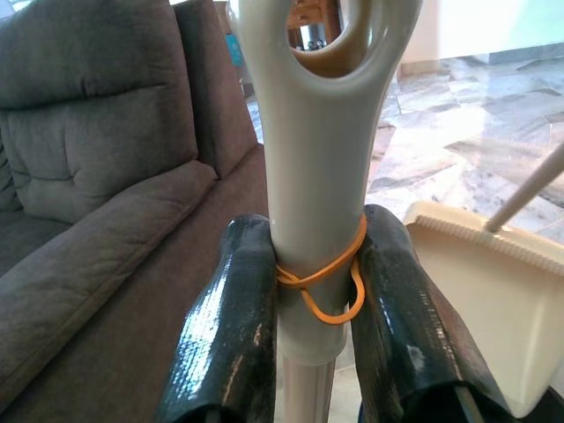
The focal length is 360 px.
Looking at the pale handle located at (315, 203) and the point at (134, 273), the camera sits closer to the pale handle located at (315, 203).
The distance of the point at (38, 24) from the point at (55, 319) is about 63.9 centimetres.
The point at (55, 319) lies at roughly 55.3 centimetres from the camera.
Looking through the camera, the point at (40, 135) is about 93.3 centimetres away.
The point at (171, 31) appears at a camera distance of 77.4 centimetres.
